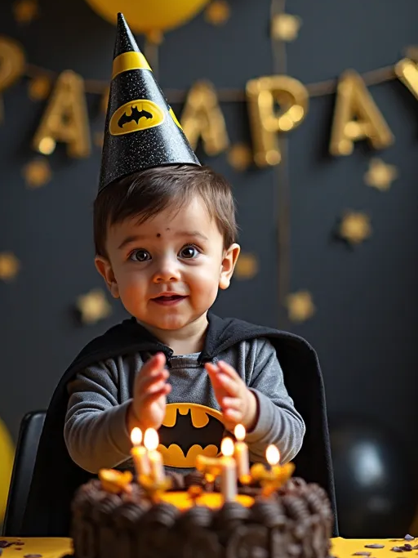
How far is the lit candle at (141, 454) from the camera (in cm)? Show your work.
Opposite edges: (134, 428), (144, 474)
Physical size ≈ 5.3 cm
Size in pixels = sqrt((144 - 134)^2 + (474 - 428)^2) = 47 px
Focal length ≈ 1040 px
Distance = focal length * physical size / size in pixels = 1040 * 5.3 / 47 = 117.3 cm
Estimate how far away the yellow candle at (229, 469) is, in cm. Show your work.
Opposite edges: (228, 437), (229, 502)
Physical size ≈ 6.8 cm
Size in pixels = sqrt((229 - 228)^2 + (502 - 437)^2) = 65 px
Distance = focal length * physical size / size in pixels = 1040 * 6.8 / 65 = 108.8 cm
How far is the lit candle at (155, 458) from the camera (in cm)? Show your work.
Opposite edges: (148, 428), (158, 482)
Physical size ≈ 6.2 cm
Size in pixels = sqrt((158 - 148)^2 + (482 - 428)^2) = 55 px
Distance = focal length * physical size / size in pixels = 1040 * 6.2 / 55 = 117.2 cm
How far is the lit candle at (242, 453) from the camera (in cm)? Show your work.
Opposite edges: (239, 424), (243, 483)
Physical size ≈ 6.9 cm
Size in pixels = sqrt((243 - 239)^2 + (483 - 424)^2) = 59 px
Distance = focal length * physical size / size in pixels = 1040 * 6.9 / 59 = 121.6 cm
